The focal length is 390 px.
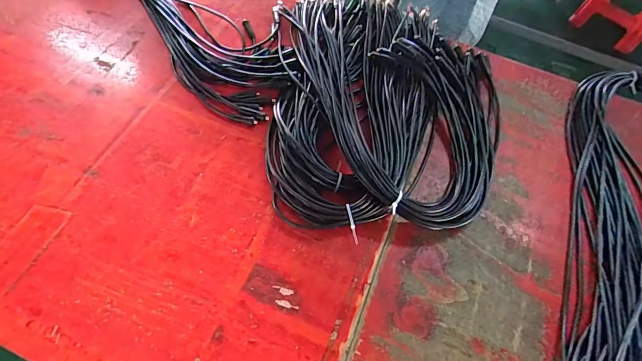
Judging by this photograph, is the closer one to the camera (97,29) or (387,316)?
(387,316)

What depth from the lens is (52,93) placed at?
973 millimetres

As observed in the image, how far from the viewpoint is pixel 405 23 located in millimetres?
1154

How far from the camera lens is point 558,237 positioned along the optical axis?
0.918 metres

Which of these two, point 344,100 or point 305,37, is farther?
point 305,37

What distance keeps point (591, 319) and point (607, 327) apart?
27mm

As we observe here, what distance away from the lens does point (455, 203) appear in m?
0.870

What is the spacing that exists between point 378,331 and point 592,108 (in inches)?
32.04

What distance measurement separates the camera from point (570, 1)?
7.044 ft

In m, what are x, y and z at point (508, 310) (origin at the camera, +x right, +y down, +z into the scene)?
(0.391, 0.274, 0.832)

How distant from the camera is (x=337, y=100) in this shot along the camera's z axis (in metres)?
0.952

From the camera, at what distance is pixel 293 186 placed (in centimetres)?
87.9

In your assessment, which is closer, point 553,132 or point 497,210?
point 497,210

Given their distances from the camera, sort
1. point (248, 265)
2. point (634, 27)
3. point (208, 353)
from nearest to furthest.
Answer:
point (208, 353)
point (248, 265)
point (634, 27)

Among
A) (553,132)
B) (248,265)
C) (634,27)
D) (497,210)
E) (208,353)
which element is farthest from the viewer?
(634,27)

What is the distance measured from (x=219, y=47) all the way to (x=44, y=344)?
32.49 inches

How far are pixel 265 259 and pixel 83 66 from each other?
2.455 ft

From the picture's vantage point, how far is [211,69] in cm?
103.9

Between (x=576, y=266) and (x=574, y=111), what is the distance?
0.423 metres

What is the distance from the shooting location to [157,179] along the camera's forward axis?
0.891m

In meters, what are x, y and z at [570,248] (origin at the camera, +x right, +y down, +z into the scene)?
(0.565, 0.154, 0.907)

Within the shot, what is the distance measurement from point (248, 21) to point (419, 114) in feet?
1.901

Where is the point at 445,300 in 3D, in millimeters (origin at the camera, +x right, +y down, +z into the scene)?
(260, 252, 828)
